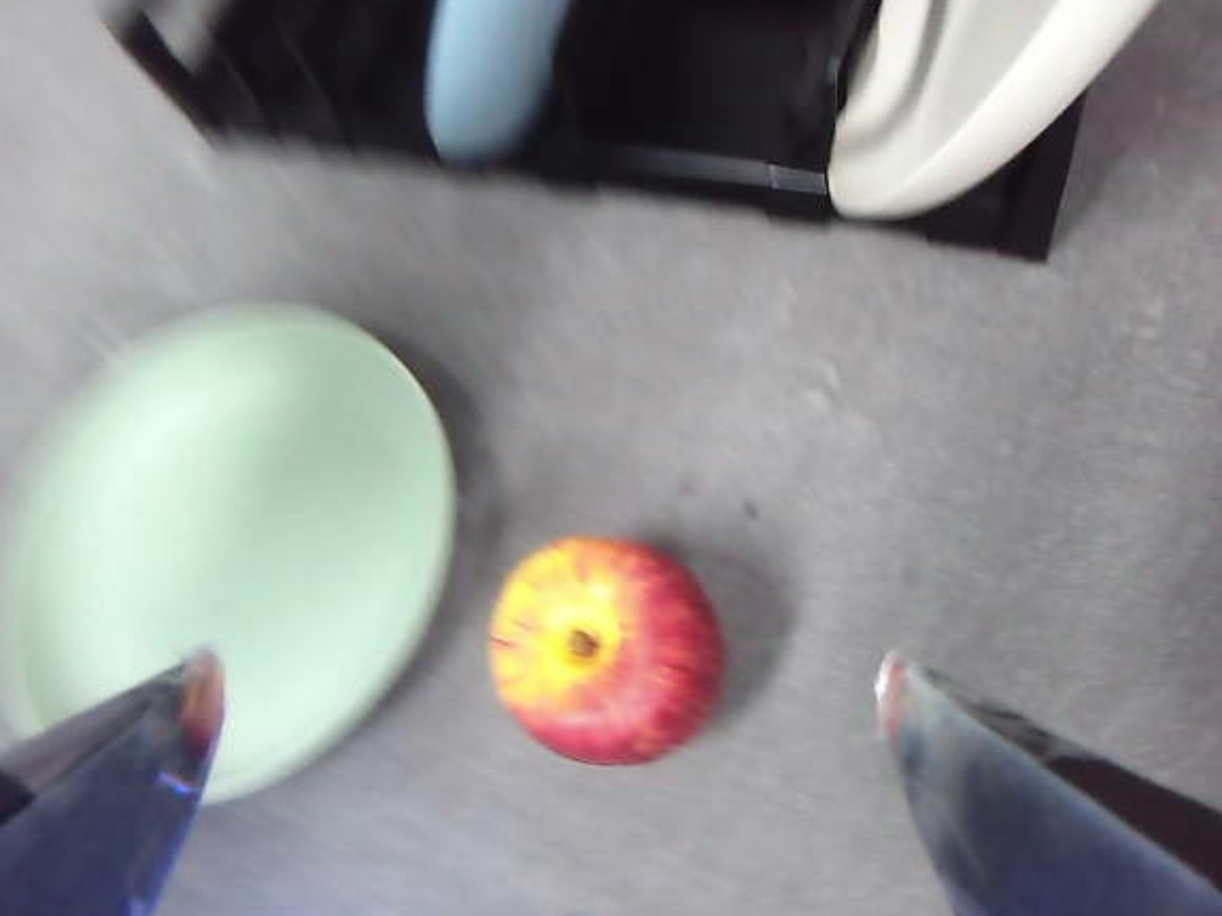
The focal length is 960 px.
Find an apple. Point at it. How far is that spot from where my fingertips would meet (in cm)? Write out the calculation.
Where the fingertips would meet: pixel (558, 679), depth ≈ 13.4 cm
Apple: pixel (606, 636), depth ≈ 27.5 cm
Forward = object depth - fingertip depth = 27.5 - 13.4 = 14.1 cm
Right of the fingertips ≈ 1.4 cm
Down from the fingertips ≈ 1.5 cm
Total distance = √(forward² + right² + down²) = √(14.1² + 1.4² + 1.5²) = 14.2 cm
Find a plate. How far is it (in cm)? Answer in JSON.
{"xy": [241, 492], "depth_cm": 40.1}
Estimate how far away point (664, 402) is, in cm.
36.3
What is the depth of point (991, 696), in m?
0.296
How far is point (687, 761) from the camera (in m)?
0.317
